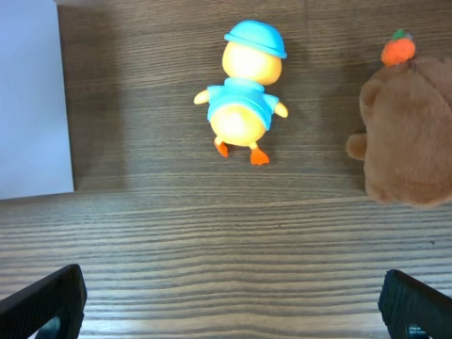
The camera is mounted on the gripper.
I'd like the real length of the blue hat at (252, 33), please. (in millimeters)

43

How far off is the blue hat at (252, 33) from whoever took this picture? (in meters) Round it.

0.24

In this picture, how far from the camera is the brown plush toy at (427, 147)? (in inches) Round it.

8

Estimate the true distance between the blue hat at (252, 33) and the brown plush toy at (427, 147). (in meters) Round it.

0.15

